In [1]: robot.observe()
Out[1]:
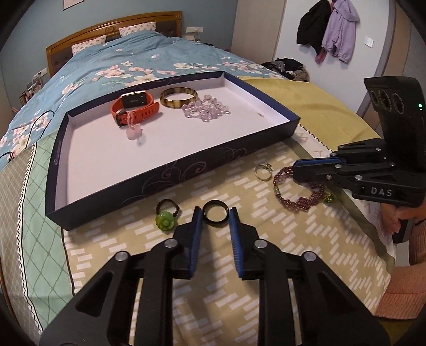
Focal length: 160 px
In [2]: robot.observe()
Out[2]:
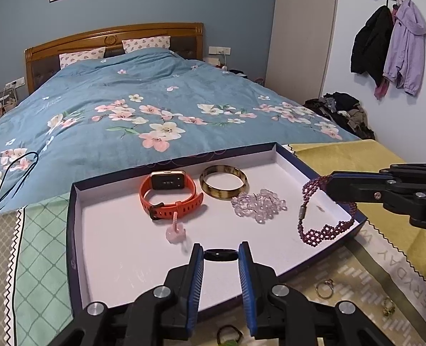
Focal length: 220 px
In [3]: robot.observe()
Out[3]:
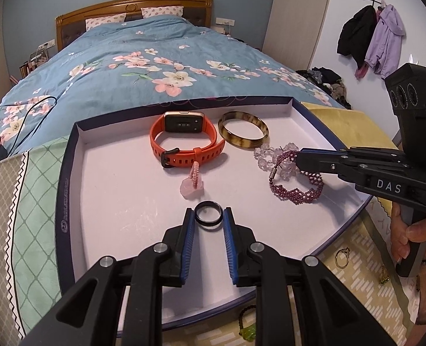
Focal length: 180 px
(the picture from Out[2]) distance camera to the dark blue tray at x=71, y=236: 0.170 m
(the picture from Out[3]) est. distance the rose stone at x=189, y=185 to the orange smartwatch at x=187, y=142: 0.057 m
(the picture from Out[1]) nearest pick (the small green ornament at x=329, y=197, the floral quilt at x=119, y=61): the small green ornament
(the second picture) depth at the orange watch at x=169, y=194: 0.266 m
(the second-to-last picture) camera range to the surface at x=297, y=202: 0.270 m
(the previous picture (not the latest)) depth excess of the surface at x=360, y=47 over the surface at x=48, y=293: 1.058 m
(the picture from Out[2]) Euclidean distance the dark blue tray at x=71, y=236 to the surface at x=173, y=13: 2.331 m
